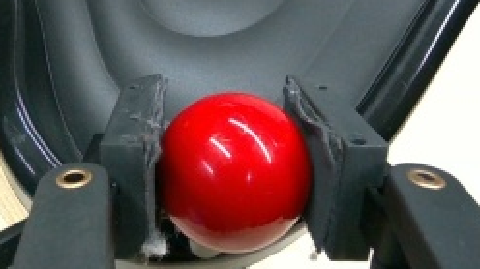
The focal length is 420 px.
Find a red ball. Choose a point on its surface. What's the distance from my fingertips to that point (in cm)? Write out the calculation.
Where the fingertips would meet: pixel (220, 111), depth: about 11.2 cm
Red ball: pixel (235, 171), depth: about 8.1 cm
Ahead = object depth - fingertip depth = 8.1 - 11.2 = -3.1 cm
Right of the fingertips: about 0.0 cm
Down from the fingertips: about 1.0 cm
Distance = sqrt(ahead^2 + right^2 + down^2) = sqrt((-3.1)^2 + 0.0^2 + 1.0^2) = 3.3 cm
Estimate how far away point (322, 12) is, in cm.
14.6
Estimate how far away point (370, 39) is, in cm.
13.7
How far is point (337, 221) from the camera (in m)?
0.08
